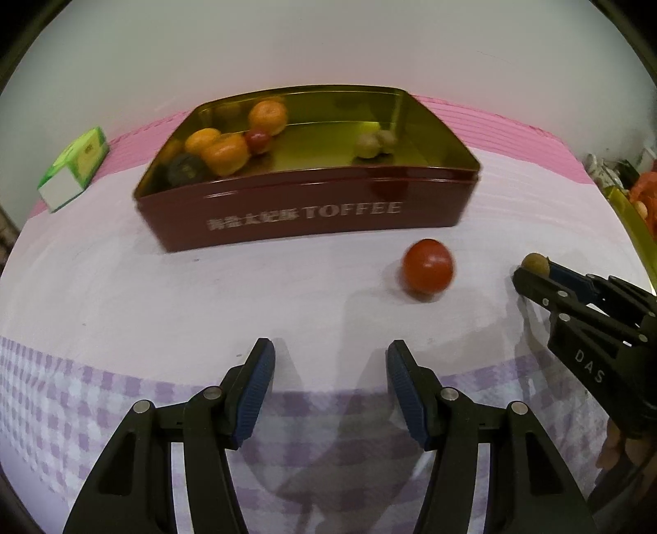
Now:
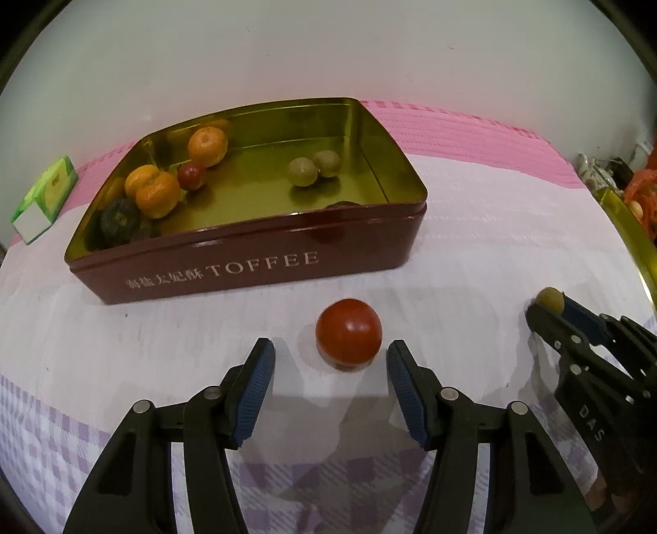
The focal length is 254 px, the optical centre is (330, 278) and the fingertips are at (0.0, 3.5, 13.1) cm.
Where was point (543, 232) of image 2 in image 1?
[561, 215]
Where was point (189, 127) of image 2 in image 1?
[243, 101]
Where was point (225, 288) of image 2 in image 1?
[307, 233]
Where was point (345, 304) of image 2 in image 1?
[427, 241]
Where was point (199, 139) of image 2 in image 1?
[262, 110]
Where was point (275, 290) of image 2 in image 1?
[355, 236]
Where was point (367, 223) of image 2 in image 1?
[430, 181]
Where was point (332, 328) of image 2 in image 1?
[417, 259]
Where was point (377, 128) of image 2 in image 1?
[425, 114]
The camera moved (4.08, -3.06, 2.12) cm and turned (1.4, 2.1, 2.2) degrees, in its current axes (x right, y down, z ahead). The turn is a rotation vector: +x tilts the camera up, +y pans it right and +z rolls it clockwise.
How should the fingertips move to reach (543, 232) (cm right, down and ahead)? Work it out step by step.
Match in image 1: (561, 215)
Lens distortion: too large to triangulate
Depth ≈ 18.2 cm
Right of the camera ≈ 21.0 cm
Down from the camera ≈ -4.5 cm
Offset = (right, down, depth) - fingertips = (21.0, -4.5, 18.2) - (0.0, 3.5, 13.1) = (21.0, -8.0, 5.1) cm
If I closed now, would that point be between the fingertips? no
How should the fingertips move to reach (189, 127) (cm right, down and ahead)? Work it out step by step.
Match in image 1: (243, 101)
Lens distortion: too large to triangulate
Depth ≈ 19.7 cm
Right of the camera ≈ -14.5 cm
Down from the camera ≈ -15.5 cm
Offset = (right, down, depth) - fingertips = (-14.5, -15.5, 19.7) - (0.0, 3.5, 13.1) = (-14.5, -19.0, 6.6) cm
If I closed now, would that point be between the fingertips? no
